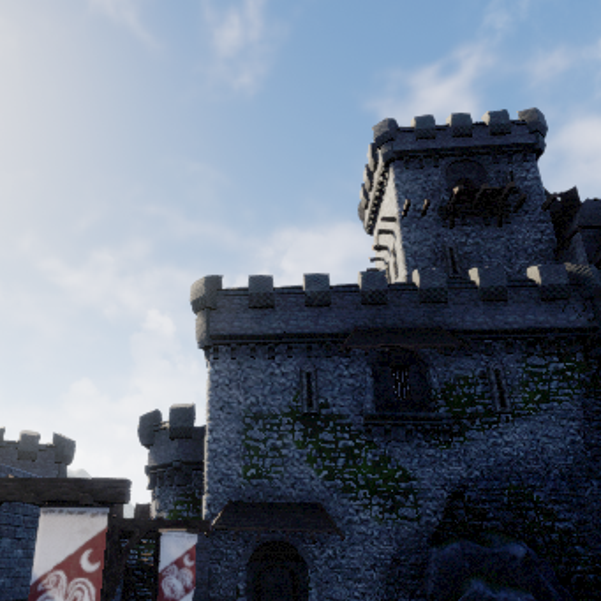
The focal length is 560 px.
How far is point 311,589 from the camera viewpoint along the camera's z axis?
25318 mm

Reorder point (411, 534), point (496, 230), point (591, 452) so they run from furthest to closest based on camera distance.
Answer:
1. point (496, 230)
2. point (591, 452)
3. point (411, 534)

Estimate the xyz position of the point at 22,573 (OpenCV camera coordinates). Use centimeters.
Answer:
(-604, 592, 1127)

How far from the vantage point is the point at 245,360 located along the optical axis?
98.3 ft

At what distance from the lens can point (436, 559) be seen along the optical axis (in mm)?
24300

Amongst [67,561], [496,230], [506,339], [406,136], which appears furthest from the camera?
[406,136]

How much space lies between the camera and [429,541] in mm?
26605

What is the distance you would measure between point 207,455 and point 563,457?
16.8 m

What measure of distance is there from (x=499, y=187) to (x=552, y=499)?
1993 cm

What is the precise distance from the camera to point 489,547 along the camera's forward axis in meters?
24.4

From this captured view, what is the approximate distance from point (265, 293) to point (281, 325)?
6.31ft

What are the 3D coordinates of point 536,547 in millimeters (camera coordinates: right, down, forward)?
(9961, 10754, 26100)

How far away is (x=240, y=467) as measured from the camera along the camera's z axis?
1087 inches

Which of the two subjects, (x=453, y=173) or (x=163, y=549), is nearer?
(x=163, y=549)

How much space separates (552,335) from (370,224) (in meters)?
22.3

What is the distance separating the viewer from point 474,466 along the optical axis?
2812 cm

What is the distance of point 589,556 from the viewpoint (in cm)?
2598

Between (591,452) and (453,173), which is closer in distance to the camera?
(591,452)

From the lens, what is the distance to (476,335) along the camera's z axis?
3060cm

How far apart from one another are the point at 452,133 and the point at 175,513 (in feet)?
105

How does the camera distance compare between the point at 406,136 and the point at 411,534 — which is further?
the point at 406,136

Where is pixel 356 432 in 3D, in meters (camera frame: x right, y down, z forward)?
(2.57, 6.59, 28.56)

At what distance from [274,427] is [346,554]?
6653 millimetres
